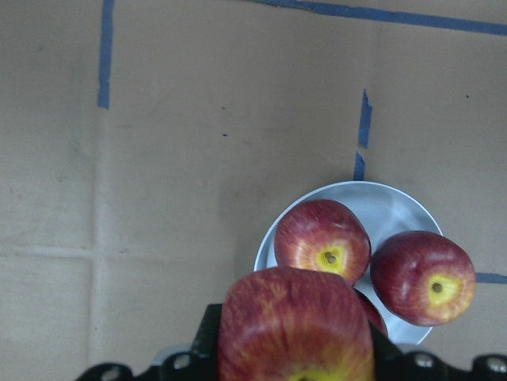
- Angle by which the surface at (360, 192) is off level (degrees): 31
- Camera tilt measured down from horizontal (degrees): 82
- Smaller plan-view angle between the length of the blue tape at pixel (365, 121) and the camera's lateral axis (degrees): 86
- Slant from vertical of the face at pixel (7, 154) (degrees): 90
